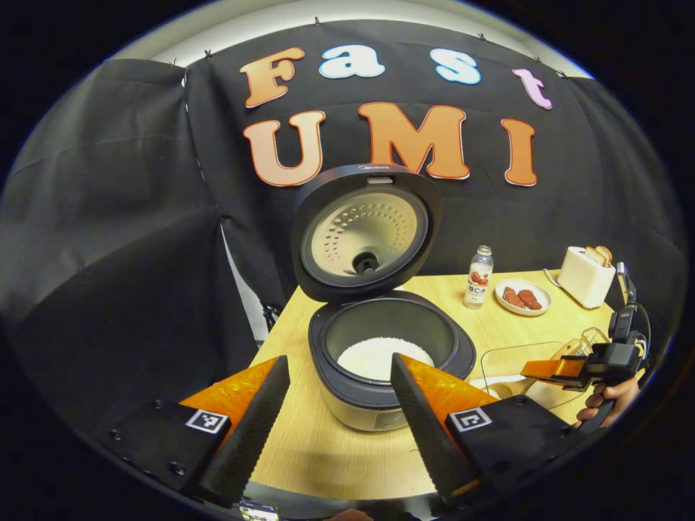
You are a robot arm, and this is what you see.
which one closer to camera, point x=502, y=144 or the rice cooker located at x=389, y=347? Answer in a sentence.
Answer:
Of the rice cooker located at x=389, y=347 and point x=502, y=144, the one nearer the lens is the rice cooker located at x=389, y=347.
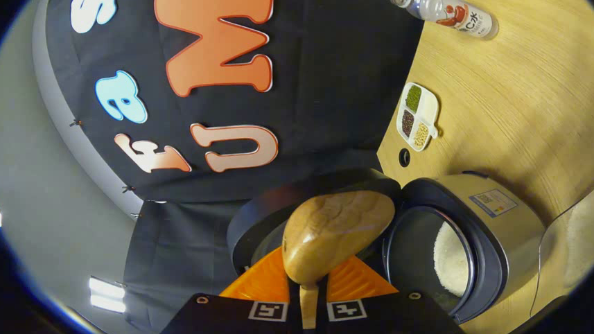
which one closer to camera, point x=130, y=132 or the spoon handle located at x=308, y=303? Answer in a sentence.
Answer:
Of the spoon handle located at x=308, y=303 and point x=130, y=132, the one nearer the lens is the spoon handle located at x=308, y=303.
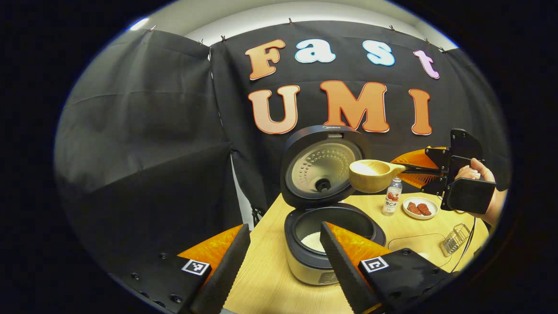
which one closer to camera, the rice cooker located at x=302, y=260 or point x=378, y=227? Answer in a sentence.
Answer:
Of point x=378, y=227 and the rice cooker located at x=302, y=260, the one nearer the lens is the rice cooker located at x=302, y=260.
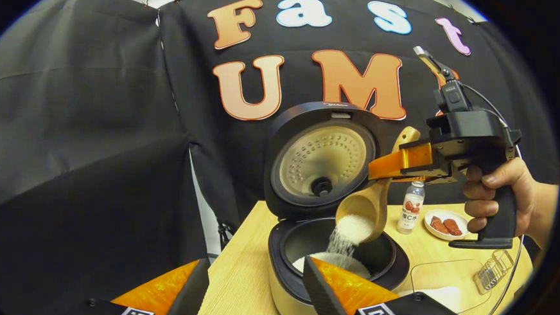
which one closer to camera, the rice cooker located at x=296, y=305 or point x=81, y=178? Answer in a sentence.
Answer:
Of point x=81, y=178 and the rice cooker located at x=296, y=305, the one nearer the lens is the rice cooker located at x=296, y=305.
